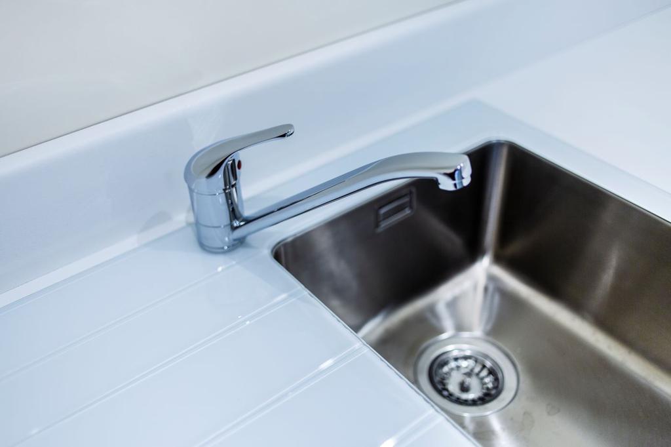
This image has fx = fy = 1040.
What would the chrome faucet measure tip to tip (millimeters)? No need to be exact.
249
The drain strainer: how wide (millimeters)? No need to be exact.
110
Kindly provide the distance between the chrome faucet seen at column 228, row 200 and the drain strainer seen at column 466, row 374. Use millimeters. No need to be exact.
343
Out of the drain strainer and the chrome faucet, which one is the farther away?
drain strainer
